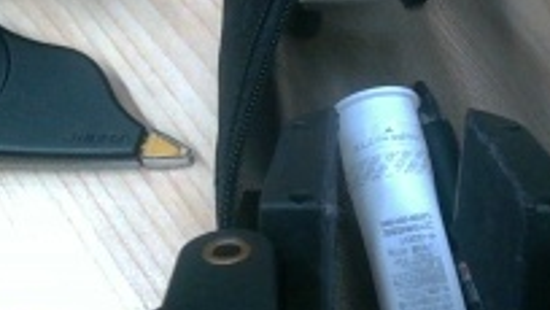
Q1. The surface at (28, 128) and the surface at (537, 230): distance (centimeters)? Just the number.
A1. 15

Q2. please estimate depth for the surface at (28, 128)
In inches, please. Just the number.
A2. 7

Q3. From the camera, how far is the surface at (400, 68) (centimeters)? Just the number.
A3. 19

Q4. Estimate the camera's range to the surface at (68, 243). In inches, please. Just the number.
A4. 7

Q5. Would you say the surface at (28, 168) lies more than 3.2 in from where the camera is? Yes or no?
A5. Yes

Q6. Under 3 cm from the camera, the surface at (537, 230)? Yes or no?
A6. No

